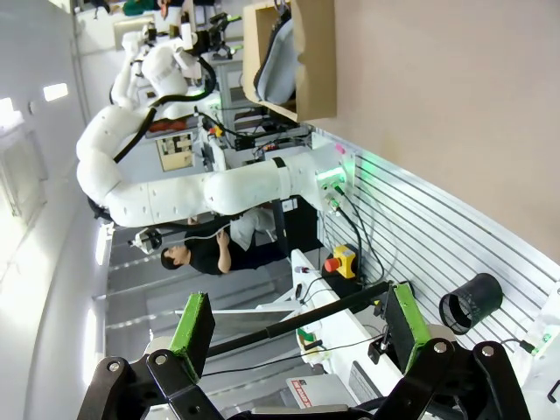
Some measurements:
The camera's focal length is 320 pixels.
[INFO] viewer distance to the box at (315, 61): 52 cm
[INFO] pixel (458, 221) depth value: 54 cm
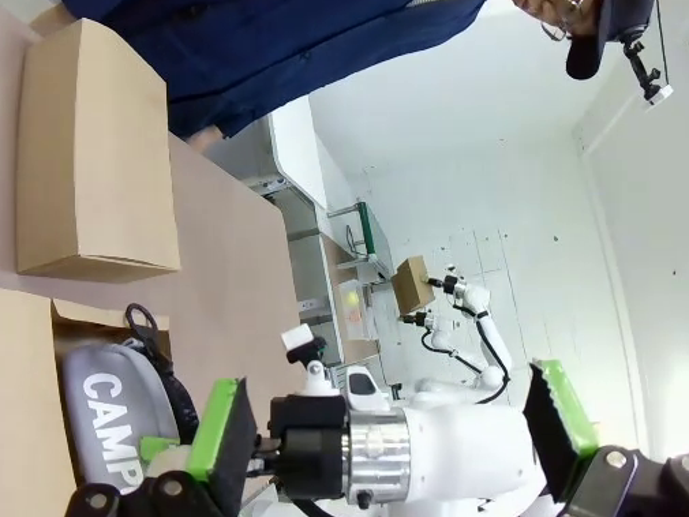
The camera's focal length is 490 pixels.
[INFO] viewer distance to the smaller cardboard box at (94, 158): 41 cm
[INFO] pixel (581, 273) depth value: 325 cm
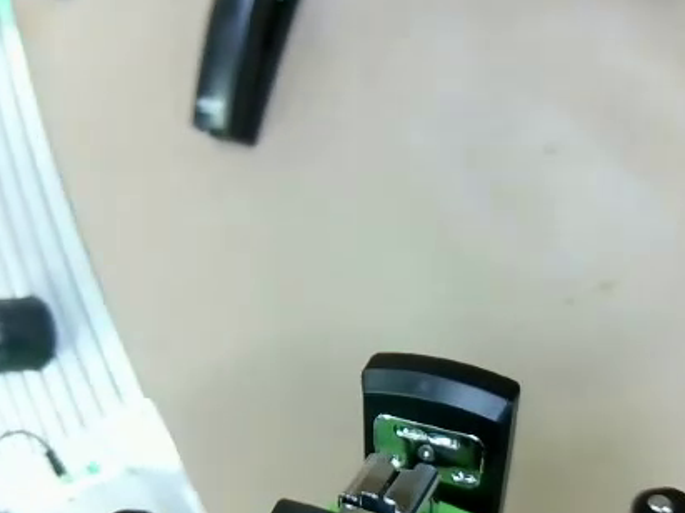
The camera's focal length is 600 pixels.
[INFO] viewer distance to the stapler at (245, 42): 33 cm
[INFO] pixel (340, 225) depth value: 35 cm
